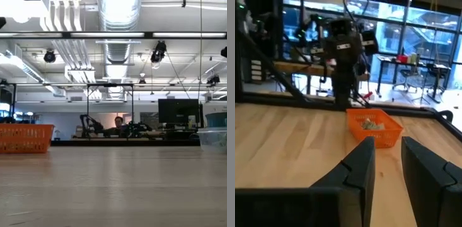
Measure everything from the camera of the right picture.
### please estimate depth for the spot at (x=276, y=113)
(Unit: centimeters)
The spot at (x=276, y=113) sits about 68.5cm away.

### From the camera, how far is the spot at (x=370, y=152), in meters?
It's 0.086m away.

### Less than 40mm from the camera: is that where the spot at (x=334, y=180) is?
no

